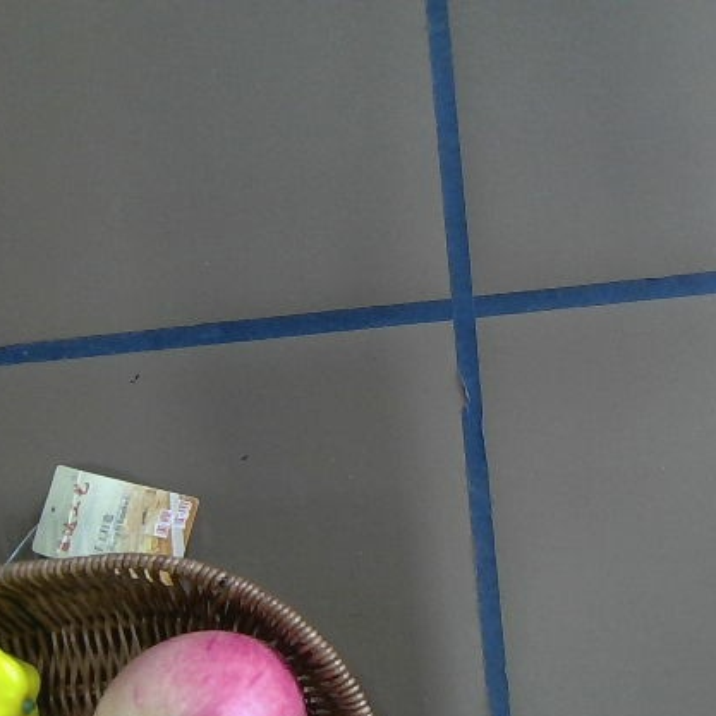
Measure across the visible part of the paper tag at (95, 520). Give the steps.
Actual span ~ 7.2 cm
Edge pixels: (43, 508), (188, 543)
Span in the image = sqrt((188 - 43)**2 + (543 - 508)**2) = 149 px
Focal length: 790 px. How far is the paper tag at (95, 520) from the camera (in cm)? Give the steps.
Depth = focal length * actual span / span in the image = 790 * 7.2 / 149 = 38.2 cm
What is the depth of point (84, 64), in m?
0.380
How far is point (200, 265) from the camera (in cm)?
37.7
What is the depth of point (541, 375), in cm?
36.7
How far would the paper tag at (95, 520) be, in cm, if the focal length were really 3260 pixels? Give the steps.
Depth = focal length * actual span / span in the image = 3260 * 7.2 / 149 = 157.5 cm
